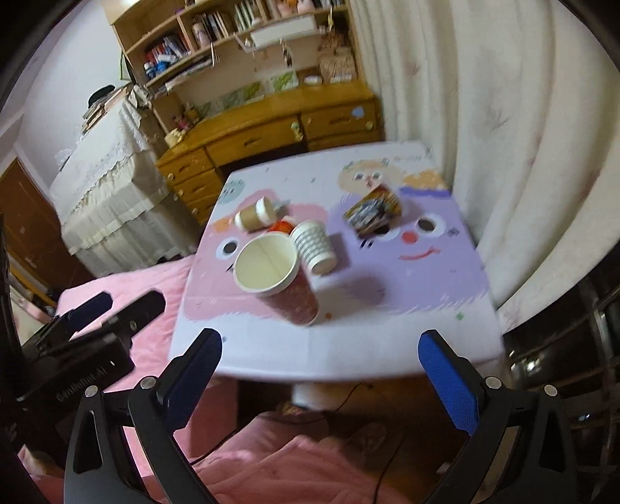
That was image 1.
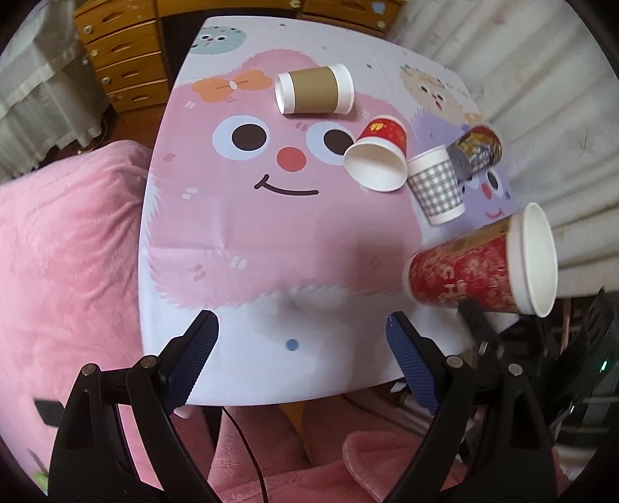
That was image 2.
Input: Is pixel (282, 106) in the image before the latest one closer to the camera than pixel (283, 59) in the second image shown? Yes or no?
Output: no
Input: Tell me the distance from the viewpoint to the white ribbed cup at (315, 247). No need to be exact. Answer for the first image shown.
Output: roughly 467 mm
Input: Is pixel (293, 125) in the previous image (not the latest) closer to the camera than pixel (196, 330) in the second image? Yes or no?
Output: no
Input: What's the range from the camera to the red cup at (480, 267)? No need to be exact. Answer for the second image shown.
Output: roughly 169 mm
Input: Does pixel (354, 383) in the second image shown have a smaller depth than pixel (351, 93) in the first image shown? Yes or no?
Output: yes
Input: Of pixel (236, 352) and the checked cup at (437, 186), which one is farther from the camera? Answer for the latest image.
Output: the checked cup at (437, 186)
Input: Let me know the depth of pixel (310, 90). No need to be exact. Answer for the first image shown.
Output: roughly 1277 mm
